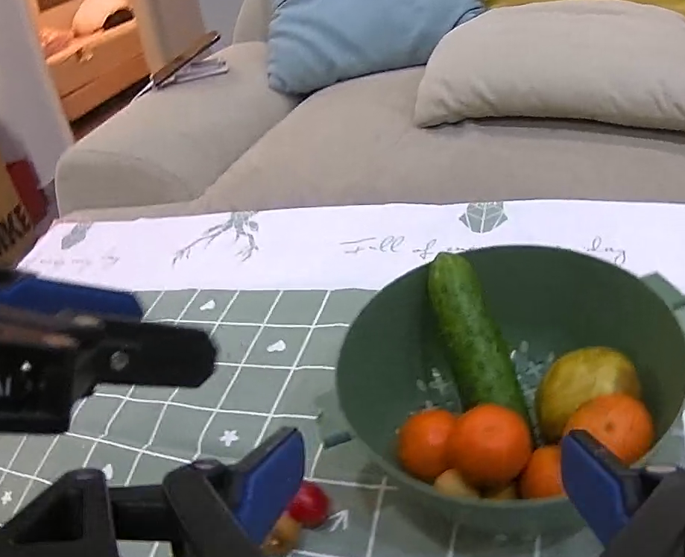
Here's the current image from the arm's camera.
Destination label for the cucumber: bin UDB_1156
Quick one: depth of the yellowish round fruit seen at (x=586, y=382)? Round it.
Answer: roughly 28 centimetres
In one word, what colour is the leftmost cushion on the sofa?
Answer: Blue
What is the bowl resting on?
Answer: A table with a patterned cloth
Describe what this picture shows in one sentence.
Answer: A gripper is near a bowl holding a cucumber, several oranges and other produce, with a sofa and cushions behind it.
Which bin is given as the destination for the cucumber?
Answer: Bin UDB_1156
